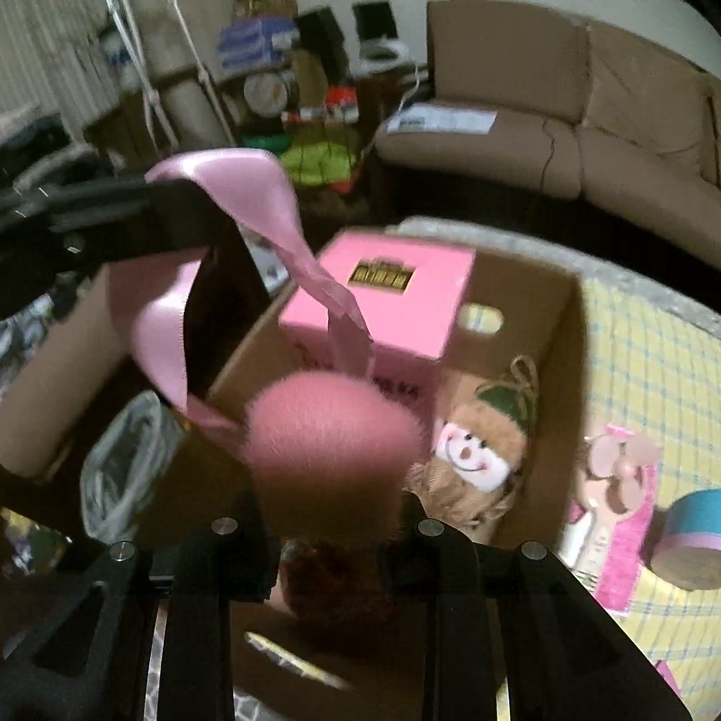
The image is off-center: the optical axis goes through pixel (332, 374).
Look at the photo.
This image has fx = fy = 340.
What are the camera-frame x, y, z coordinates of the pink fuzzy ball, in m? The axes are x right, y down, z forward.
(0.001, 0.017, 0.072)
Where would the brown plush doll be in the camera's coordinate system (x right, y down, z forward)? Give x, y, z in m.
(0.104, 0.085, 0.224)
